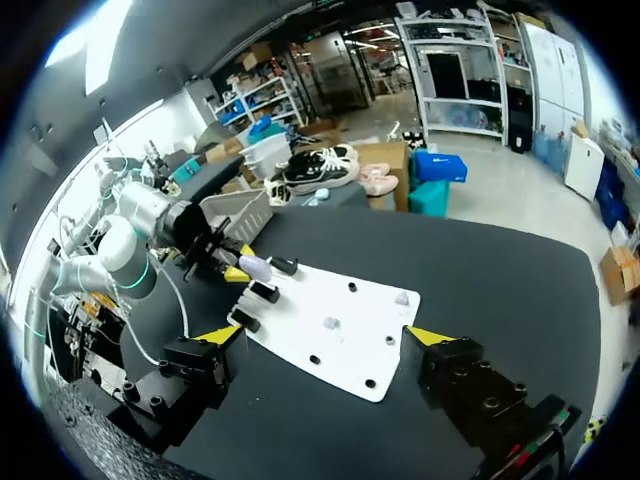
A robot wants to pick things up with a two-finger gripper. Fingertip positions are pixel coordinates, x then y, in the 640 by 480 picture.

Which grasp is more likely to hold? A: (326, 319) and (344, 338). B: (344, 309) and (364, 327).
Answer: A

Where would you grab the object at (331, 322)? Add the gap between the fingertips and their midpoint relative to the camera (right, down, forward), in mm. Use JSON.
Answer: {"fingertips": [[322, 327], [346, 327]], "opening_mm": 34, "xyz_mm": [13, 104, 273]}

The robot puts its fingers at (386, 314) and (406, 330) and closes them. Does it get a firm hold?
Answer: No

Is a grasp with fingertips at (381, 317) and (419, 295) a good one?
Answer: Yes

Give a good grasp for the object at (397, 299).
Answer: [[392, 299], [412, 314]]

